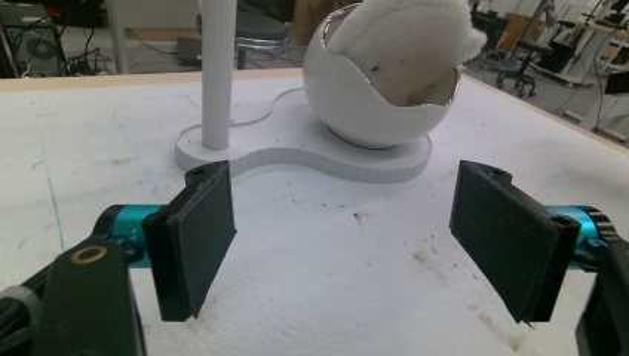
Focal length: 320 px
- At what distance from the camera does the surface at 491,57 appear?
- The surface at 491,57 sits about 3.943 meters away.
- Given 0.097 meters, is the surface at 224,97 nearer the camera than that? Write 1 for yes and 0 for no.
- 0
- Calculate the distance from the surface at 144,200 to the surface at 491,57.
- Looks like 4.634 meters.
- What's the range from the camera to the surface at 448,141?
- Looks like 0.384 meters.
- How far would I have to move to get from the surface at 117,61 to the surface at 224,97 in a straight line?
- ~1.693 meters
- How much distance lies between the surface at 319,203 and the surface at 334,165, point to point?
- About 0.044 meters apart.
